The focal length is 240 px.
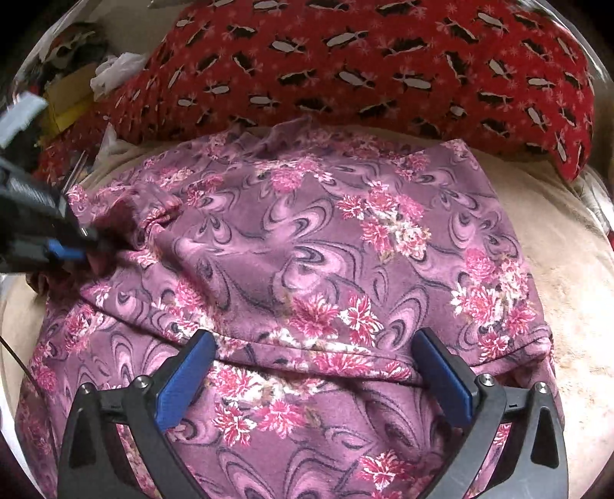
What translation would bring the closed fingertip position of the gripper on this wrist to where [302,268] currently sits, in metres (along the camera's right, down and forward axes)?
(-0.005, -0.033, -0.020)

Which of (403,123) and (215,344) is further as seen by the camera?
(403,123)

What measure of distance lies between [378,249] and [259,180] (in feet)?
0.308

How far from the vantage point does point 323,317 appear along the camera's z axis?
9.8 centimetres

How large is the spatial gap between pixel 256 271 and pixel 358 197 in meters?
0.077

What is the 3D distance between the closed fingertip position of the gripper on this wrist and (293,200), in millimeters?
75

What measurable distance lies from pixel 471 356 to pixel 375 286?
6.1 cm

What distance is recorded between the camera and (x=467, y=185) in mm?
142

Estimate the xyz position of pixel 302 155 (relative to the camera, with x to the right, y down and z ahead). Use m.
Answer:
(-0.007, -0.093, 0.191)

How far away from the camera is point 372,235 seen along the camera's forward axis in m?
0.122

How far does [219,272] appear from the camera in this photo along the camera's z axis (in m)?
0.109

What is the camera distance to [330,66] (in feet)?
0.779

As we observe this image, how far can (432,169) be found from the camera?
0.524 ft

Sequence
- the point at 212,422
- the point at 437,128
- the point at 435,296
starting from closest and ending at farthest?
the point at 212,422, the point at 435,296, the point at 437,128

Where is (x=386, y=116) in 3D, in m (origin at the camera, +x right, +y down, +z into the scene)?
(0.106, -0.205, 0.276)

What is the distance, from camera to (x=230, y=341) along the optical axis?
0.328 feet

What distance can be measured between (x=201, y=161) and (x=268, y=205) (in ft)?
0.440

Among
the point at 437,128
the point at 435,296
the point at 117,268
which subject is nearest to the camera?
the point at 435,296

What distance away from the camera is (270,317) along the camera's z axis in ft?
0.334

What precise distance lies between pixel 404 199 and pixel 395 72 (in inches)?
8.96

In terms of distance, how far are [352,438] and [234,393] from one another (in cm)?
5.4

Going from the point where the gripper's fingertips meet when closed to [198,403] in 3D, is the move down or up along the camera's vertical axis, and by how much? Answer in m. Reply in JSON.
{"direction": "down", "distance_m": 0.029}

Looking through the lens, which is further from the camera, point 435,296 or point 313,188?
point 313,188

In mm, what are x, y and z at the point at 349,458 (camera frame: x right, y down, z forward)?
(15, 79, 70)

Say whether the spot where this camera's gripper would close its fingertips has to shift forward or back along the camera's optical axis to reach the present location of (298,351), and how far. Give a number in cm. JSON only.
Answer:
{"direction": "back", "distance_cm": 3.6}

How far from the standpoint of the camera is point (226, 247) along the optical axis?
0.124 metres

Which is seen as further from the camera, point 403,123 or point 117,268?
point 403,123
